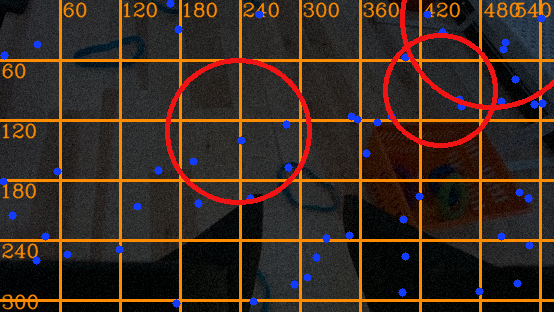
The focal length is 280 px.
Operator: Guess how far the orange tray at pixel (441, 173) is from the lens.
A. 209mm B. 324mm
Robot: B
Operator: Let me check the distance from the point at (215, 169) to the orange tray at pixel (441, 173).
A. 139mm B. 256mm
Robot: B
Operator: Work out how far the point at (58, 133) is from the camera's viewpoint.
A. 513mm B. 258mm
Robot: B
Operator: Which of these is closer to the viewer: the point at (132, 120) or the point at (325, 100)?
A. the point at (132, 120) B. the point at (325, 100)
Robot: A
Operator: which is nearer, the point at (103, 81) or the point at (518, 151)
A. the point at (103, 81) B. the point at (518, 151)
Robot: A
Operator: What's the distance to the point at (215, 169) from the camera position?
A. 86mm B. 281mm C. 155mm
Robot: B
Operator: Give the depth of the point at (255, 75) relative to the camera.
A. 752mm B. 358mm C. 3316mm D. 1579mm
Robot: B
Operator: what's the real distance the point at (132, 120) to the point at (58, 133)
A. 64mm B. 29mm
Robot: A
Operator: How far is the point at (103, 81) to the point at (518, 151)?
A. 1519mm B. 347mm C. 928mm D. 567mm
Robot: D
